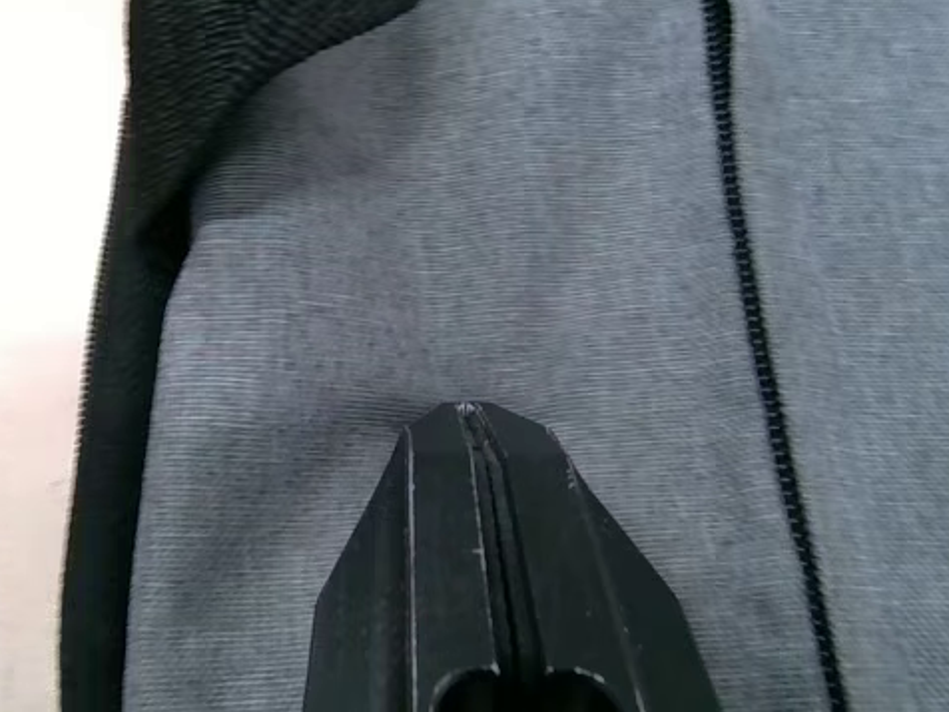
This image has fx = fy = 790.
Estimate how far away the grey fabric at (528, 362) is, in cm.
9.9
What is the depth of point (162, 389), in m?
0.095
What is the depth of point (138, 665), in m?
0.088
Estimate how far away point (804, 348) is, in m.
0.098
